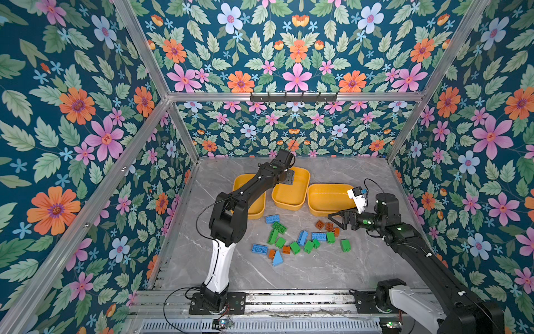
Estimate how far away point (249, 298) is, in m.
0.764
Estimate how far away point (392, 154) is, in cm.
121.0
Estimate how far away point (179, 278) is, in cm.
81.0
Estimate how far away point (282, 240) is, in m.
0.901
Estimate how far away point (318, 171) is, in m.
1.160
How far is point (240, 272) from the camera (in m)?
0.829
